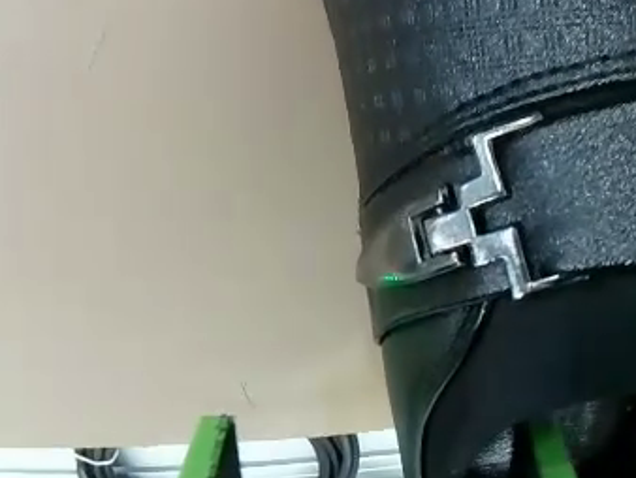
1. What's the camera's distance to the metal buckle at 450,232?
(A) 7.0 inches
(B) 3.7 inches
B
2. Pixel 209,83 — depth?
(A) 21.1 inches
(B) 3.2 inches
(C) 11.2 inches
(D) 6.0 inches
D
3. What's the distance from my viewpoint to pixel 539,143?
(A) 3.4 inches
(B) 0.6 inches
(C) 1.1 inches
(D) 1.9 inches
A
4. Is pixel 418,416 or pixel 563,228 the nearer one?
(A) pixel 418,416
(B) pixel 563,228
B
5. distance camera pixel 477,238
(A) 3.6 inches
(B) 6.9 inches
A
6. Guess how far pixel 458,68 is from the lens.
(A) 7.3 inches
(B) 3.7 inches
B
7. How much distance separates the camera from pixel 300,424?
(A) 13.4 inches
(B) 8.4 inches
B
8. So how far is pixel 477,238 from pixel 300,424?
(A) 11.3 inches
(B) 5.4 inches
B
